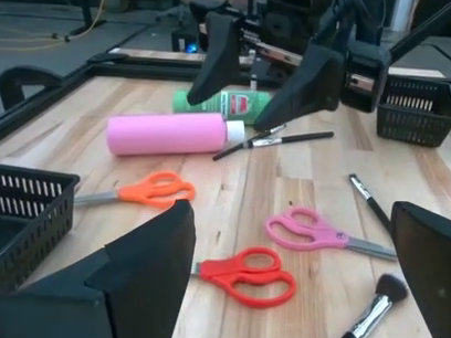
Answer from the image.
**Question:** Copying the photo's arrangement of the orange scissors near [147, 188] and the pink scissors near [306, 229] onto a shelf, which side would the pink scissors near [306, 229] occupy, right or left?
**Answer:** right

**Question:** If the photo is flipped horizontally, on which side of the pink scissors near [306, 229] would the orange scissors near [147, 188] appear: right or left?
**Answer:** right

